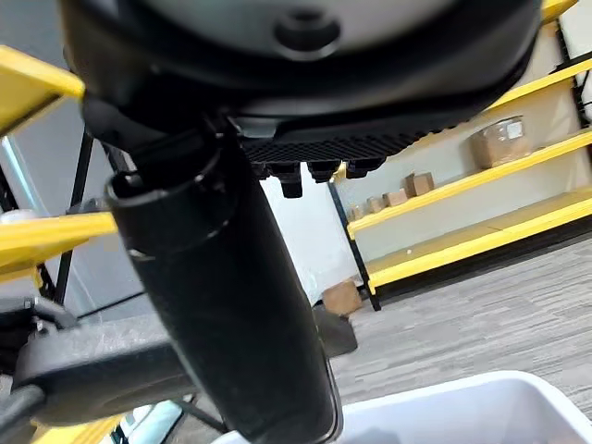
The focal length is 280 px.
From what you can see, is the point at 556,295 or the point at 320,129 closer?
the point at 320,129

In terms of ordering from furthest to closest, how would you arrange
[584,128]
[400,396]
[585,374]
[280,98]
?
[584,128]
[585,374]
[400,396]
[280,98]

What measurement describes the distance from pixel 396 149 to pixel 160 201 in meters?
0.068

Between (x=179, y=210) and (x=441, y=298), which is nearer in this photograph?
(x=179, y=210)

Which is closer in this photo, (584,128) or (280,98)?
(280,98)

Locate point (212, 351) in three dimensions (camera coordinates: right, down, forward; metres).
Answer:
(-0.023, 0.032, 0.076)

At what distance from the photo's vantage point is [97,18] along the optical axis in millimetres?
47

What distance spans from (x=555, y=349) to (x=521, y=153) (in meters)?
1.099

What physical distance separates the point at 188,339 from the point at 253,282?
24 mm

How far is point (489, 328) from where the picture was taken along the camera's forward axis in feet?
3.346

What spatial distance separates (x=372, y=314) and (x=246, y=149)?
4.987 ft

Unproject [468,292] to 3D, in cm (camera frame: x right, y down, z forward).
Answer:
(80.0, 27.5, 131.1)

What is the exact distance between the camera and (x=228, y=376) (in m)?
0.080

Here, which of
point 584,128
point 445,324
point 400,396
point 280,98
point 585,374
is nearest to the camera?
point 280,98

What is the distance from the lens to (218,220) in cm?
6.5

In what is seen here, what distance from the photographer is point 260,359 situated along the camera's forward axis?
0.081m

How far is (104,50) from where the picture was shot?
0.051 meters

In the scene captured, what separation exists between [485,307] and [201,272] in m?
1.379

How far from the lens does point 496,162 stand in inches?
60.11

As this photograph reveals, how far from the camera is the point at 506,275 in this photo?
4.376 feet

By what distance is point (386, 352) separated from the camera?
3.671ft

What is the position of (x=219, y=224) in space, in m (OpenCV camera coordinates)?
(-0.018, -0.002, 0.065)
